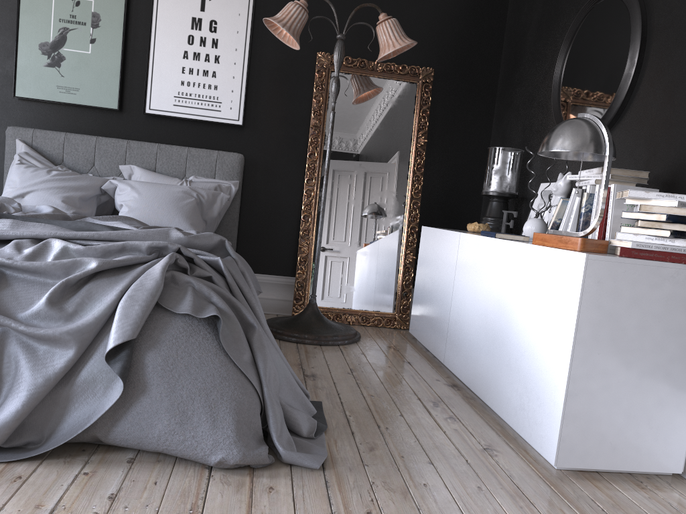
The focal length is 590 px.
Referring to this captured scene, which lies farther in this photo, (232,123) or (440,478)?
(232,123)

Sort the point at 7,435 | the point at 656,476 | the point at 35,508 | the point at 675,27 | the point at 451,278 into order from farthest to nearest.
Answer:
1. the point at 451,278
2. the point at 675,27
3. the point at 656,476
4. the point at 7,435
5. the point at 35,508

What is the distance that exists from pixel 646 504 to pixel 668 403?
0.42m

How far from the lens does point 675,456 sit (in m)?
2.38

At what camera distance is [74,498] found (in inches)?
70.4

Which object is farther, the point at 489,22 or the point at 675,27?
the point at 489,22

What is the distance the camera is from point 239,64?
475 cm

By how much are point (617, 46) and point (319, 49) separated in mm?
2395

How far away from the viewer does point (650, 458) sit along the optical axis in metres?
2.37

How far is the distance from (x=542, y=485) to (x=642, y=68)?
7.21ft

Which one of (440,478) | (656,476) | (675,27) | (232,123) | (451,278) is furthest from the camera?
(232,123)

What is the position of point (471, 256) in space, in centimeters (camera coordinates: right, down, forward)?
(75, -7, 344)

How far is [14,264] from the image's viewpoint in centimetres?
220

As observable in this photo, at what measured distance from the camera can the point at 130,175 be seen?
4562 millimetres

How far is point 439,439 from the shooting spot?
2.60m

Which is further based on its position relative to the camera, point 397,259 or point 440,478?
point 397,259

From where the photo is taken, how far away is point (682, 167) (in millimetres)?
2713

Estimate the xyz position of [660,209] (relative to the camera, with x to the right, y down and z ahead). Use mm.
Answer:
(1231, -229, 2305)

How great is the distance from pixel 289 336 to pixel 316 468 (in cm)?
201

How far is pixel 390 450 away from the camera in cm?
241

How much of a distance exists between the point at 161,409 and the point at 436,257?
8.19 feet

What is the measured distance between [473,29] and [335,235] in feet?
6.87

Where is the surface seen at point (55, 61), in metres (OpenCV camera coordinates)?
(-2.22, -1.60, 4.57)
